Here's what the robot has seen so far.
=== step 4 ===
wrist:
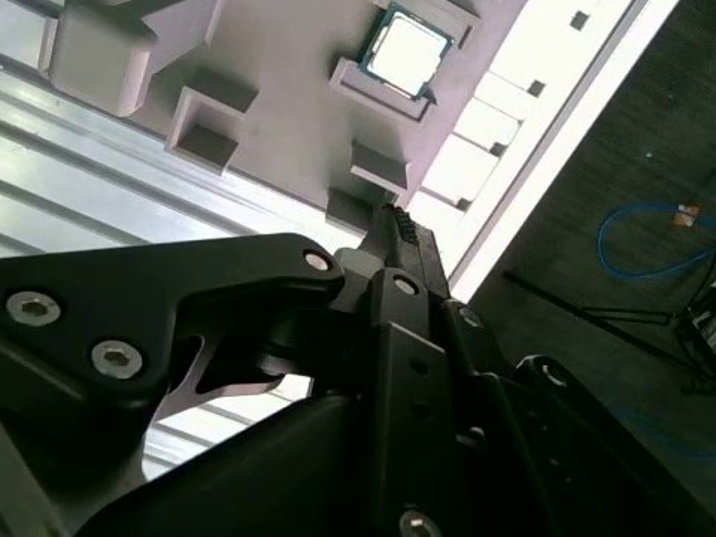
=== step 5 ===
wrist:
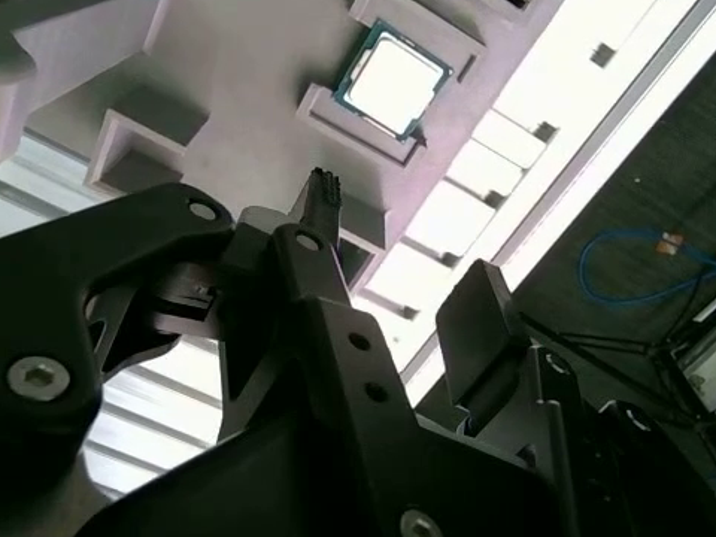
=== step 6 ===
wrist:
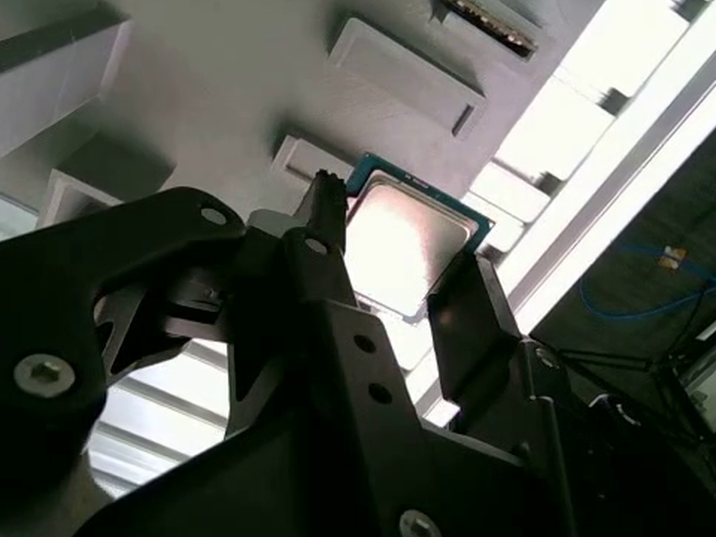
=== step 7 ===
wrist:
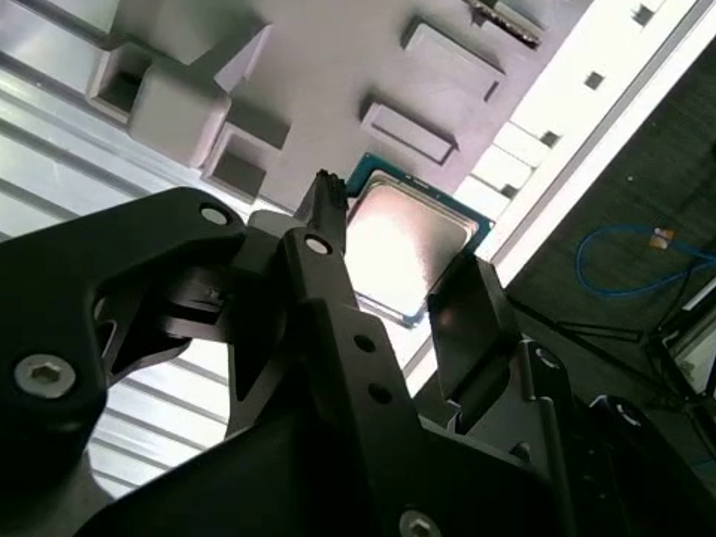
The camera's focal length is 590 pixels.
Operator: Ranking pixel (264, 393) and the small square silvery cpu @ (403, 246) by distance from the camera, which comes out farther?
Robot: small square silvery cpu @ (403, 246)
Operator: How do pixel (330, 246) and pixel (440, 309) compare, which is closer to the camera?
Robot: pixel (330, 246)
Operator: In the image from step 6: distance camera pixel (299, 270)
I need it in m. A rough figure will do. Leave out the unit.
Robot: 0.11
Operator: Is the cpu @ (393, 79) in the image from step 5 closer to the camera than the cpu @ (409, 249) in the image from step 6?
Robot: Nope
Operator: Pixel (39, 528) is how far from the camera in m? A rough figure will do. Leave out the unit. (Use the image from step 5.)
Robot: 0.06
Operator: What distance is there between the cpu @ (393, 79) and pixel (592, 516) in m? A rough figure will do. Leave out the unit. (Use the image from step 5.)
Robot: 0.20
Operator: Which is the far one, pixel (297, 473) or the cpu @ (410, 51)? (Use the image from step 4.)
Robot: cpu @ (410, 51)
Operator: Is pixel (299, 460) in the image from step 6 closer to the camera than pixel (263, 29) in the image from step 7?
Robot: Yep
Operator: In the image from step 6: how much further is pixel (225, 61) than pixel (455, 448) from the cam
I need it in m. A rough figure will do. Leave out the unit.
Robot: 0.13
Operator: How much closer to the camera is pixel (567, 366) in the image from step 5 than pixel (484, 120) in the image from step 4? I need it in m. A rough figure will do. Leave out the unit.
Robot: 0.22
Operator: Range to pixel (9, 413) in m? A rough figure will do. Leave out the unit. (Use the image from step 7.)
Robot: 0.06
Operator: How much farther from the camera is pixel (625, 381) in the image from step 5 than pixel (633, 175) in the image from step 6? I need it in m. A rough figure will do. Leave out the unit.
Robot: 0.89
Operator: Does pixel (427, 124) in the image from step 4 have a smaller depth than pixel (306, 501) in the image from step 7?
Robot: Nope
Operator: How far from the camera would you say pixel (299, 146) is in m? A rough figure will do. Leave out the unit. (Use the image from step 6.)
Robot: 0.23
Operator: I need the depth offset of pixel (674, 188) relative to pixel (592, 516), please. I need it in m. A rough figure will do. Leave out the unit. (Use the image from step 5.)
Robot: 1.12
